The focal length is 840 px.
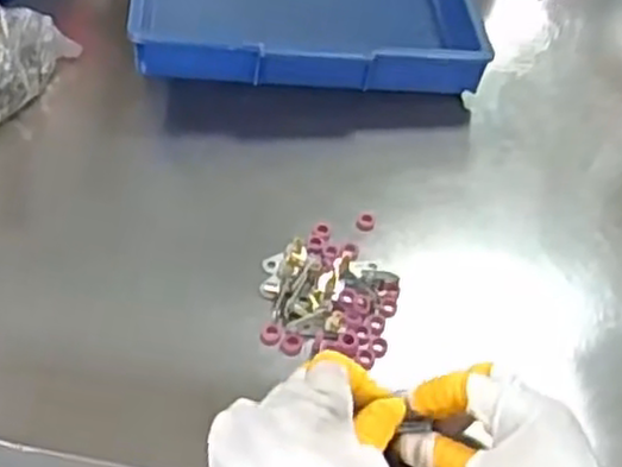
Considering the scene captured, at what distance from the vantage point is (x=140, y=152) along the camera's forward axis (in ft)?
2.152

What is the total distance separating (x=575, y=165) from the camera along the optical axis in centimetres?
66.2

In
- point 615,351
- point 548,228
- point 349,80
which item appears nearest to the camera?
point 615,351

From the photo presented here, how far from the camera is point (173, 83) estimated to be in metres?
0.691

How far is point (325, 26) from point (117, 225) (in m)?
0.272

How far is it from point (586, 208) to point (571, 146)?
0.071 metres

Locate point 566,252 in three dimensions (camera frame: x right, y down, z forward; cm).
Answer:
(18.0, 1.4, 60.0)

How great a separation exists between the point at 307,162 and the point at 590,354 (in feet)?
0.821

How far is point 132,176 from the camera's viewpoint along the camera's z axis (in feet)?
2.129

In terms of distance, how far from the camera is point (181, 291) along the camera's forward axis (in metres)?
0.618

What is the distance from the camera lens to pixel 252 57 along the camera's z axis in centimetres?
64.8

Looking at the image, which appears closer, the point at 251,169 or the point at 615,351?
the point at 615,351

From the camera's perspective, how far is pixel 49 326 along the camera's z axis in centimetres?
60.6

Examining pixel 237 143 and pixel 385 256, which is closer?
pixel 385 256

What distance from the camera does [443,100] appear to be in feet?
2.335

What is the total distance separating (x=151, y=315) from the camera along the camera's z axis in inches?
24.06

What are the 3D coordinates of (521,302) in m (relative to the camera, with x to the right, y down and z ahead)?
(0.142, 0.047, 0.573)

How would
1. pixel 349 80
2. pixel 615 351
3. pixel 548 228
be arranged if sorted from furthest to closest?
1. pixel 349 80
2. pixel 548 228
3. pixel 615 351

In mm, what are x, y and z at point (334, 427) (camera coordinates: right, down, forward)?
(11, 92, 400)

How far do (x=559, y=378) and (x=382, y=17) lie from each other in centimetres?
39.2

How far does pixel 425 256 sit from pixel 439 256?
0.010 meters

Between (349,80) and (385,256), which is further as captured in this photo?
(349,80)

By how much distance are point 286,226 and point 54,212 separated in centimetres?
17.7
